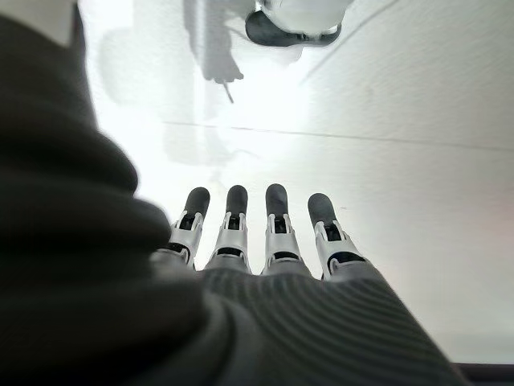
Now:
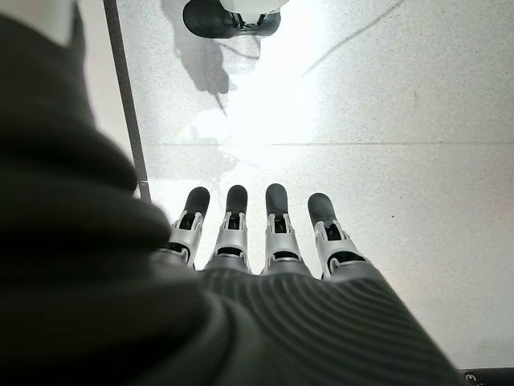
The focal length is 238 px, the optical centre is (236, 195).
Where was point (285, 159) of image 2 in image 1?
[202, 161]
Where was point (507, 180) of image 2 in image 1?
[399, 200]
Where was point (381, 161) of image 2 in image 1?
[288, 171]
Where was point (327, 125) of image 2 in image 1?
[240, 133]
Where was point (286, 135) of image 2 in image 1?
[202, 138]
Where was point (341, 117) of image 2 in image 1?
[252, 127]
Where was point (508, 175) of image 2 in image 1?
[400, 196]
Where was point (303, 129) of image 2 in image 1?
[219, 134]
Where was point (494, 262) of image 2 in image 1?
[388, 272]
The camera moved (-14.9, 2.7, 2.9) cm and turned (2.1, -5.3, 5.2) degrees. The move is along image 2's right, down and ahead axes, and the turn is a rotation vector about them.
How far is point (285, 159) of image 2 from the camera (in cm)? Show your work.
In image 1: (202, 161)
Lens distortion: small
Without the rotation = (202, 161) rotated by (-2.1, 5.3, -5.2) degrees = (222, 172)
Parallax in x = 222 - 285 = -63 px
Pixels from centre = 222 - 236 = -14 px
Depth = (focal length · move right - pixels from centre · move ahead) / parallax = (238 · (-14.9) - (-14) · 2.9) / (-63) = (-3546.2 - (-40.6)) / (-63) = -3505.6 / (-63) = 55.6 cm
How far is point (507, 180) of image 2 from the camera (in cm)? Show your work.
In image 1: (399, 200)
Lens distortion: too large to triangulate
Estimated depth ≈ 50.8 cm
